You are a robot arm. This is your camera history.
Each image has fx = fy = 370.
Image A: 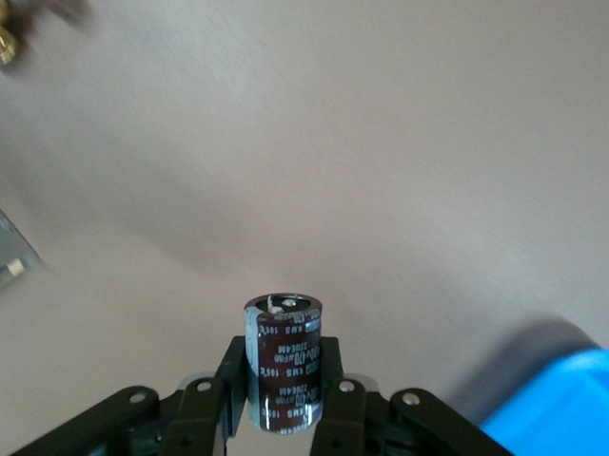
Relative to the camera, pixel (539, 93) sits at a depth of 237 millimetres.
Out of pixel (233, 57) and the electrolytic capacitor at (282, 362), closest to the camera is the electrolytic capacitor at (282, 362).
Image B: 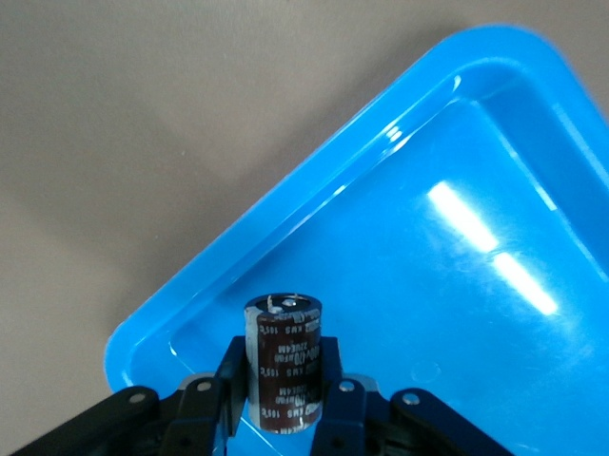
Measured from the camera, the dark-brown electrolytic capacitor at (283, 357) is 136 millimetres away.
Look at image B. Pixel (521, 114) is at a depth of 162 millimetres.
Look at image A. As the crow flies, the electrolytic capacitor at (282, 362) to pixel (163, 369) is 182 millimetres.
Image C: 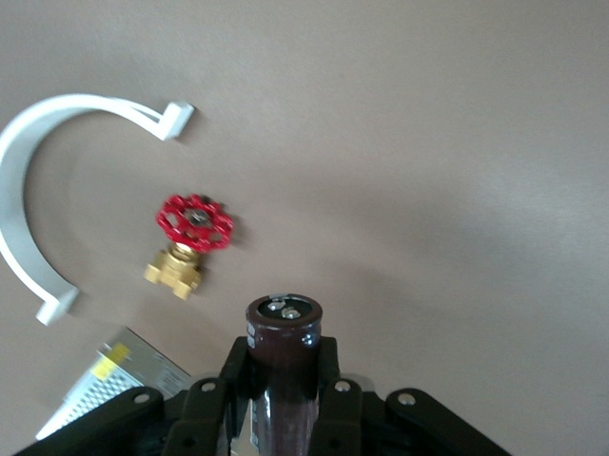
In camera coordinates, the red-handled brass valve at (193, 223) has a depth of 241 millimetres.
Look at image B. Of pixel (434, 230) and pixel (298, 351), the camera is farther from pixel (434, 230).
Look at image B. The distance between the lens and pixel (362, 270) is 196 millimetres.
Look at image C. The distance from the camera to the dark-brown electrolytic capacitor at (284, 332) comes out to 135 millimetres.
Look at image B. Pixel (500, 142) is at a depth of 178 millimetres.
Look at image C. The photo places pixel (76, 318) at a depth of 304 millimetres.
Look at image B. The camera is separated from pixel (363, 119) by 150 millimetres.
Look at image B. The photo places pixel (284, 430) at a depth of 140 millimetres.
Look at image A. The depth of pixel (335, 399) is 111 millimetres.
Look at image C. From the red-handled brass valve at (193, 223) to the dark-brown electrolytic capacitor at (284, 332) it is 132 millimetres.
